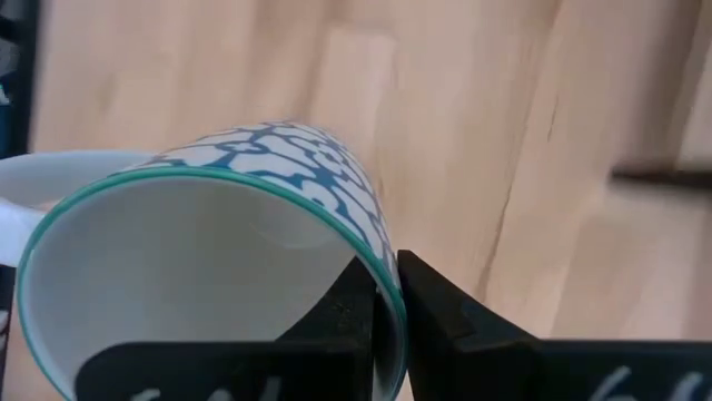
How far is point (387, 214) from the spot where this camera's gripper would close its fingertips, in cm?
13.3

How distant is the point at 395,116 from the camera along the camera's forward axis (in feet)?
0.768

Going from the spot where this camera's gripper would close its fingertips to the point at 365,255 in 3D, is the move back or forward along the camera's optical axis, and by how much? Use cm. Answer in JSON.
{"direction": "back", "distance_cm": 3.0}

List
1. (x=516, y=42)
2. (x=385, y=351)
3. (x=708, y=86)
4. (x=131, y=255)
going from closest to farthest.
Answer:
(x=385, y=351), (x=131, y=255), (x=708, y=86), (x=516, y=42)

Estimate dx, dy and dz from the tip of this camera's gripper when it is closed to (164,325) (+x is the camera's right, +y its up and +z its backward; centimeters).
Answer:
(-7.2, -2.2, -0.9)

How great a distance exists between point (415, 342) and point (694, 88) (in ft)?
0.658

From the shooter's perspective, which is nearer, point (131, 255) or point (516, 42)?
point (131, 255)

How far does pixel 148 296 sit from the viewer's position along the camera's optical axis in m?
0.117

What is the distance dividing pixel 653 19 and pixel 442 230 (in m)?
0.175

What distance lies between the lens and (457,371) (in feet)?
0.193

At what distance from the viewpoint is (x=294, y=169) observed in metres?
0.090

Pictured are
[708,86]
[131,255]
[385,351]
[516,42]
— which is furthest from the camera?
[516,42]

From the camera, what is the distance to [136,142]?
0.832 feet

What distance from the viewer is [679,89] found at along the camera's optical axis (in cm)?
21.5

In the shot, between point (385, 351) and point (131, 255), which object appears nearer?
point (385, 351)

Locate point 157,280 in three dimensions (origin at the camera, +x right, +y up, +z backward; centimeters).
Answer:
(-6.5, -2.6, -12.0)

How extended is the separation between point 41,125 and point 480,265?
0.324 meters

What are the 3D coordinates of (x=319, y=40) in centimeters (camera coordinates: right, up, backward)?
(-2.1, 10.5, -23.4)

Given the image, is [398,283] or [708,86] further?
[708,86]

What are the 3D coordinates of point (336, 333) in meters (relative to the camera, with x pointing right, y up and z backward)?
(-0.003, -0.022, -0.060)

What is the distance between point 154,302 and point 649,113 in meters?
0.279

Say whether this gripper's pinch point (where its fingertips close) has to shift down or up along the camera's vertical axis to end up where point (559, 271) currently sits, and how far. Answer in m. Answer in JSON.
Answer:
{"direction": "down", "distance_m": 0.026}

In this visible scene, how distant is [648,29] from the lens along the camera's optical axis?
0.213 metres

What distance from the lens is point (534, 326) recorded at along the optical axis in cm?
23.8

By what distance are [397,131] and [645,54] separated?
0.505 feet

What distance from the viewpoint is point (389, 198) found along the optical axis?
0.239 m

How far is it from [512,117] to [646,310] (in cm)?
15.0
